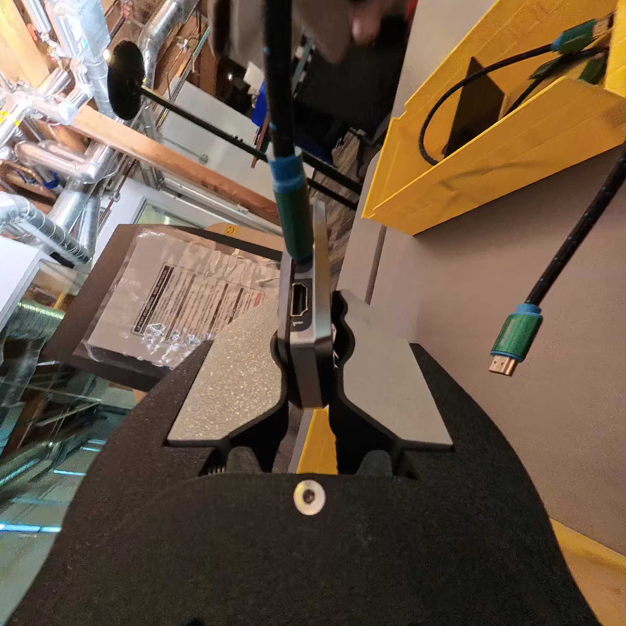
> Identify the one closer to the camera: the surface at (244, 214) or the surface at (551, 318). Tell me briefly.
The surface at (551, 318).
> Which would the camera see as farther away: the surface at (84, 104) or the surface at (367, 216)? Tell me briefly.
That would be the surface at (84, 104).
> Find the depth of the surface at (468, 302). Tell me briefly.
It's about 324 mm away.
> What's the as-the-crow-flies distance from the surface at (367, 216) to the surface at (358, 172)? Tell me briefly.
I get 2889 mm.
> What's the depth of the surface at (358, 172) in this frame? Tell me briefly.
That's 2938 mm.
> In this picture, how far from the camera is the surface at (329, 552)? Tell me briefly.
I'd say 43 mm.
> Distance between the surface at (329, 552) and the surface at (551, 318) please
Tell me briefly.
293 mm
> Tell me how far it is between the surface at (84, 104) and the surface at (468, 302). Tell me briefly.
I'd say 3454 mm.
